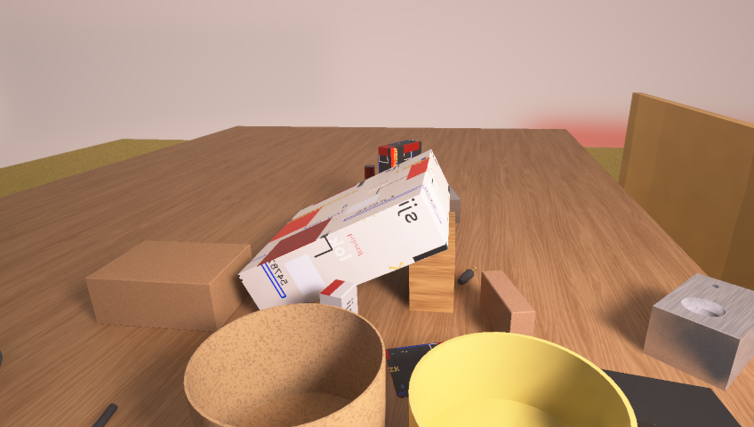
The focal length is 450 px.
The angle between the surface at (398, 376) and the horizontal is 0°.
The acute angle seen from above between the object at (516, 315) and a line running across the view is 84°.
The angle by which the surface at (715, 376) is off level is 90°.
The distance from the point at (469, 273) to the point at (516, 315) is 12 cm.
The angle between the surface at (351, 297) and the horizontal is 90°.
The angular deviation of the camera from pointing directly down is 70°.
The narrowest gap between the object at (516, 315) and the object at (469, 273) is 4 cm.
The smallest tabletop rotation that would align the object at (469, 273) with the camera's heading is 36°.
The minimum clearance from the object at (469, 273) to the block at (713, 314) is 16 cm.
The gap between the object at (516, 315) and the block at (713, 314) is 8 cm.
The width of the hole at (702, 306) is 3 cm.
